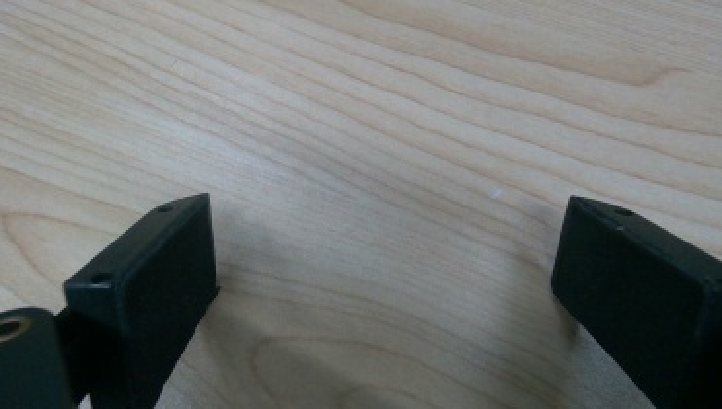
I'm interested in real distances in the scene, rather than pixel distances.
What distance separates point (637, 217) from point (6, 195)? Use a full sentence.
Measured point to point, point (637, 217) and point (6, 195) are 14.9 centimeters apart.
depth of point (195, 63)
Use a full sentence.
The estimated depth of point (195, 63) from the camera is 13.2 centimeters.
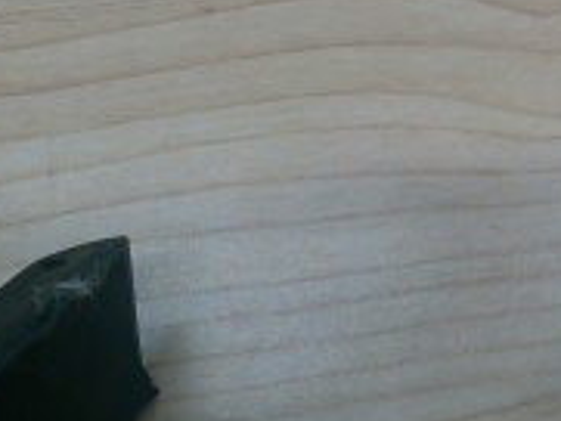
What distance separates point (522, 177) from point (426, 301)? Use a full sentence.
Measured point to point, point (522, 177) and point (426, 301) are 2.8 centimeters apart.
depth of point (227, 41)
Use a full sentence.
The estimated depth of point (227, 41) from the camera is 13.1 centimeters.
